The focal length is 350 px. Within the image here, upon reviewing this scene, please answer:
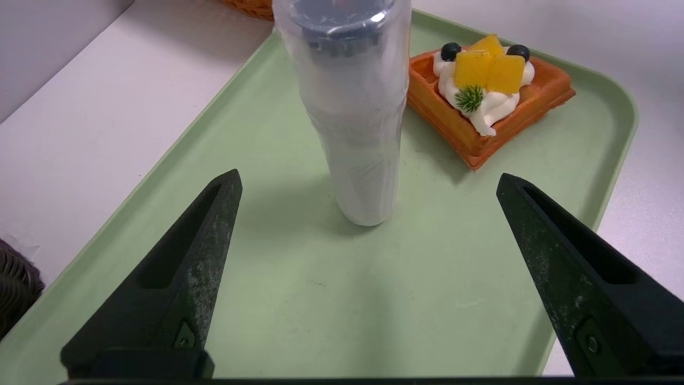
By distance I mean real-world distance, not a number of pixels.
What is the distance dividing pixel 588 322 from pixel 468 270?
132 millimetres

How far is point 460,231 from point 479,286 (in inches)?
1.36

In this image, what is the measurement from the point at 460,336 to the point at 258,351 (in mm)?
117

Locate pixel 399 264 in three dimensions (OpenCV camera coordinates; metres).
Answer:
(0.036, 0.043, 0.212)

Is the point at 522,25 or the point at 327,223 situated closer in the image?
the point at 327,223

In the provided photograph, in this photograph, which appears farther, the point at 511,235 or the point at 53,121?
the point at 53,121

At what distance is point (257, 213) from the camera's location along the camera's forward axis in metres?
0.236

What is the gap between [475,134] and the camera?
0.667 ft

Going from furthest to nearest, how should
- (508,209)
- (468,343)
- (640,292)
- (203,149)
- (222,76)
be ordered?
(222,76)
(203,149)
(468,343)
(508,209)
(640,292)

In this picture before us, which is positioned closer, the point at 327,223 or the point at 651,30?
the point at 327,223

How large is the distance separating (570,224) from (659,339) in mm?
36

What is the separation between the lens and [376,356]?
0.633 feet

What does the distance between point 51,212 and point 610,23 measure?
45.7 centimetres

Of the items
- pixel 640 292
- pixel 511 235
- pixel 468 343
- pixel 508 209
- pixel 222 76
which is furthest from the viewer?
pixel 222 76

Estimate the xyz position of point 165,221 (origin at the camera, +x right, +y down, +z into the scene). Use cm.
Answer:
(-12.4, 1.9, 24.2)

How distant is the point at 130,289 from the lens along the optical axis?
0.240 feet

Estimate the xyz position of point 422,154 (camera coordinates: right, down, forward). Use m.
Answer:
(0.057, -0.028, 0.240)

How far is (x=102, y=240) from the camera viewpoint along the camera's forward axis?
0.767 ft

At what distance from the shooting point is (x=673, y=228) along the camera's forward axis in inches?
8.07

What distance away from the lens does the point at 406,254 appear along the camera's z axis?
8.42 inches

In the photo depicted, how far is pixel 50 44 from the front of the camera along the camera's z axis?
0.296m

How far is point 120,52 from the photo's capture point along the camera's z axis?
31.7cm

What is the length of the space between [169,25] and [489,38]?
0.287 meters
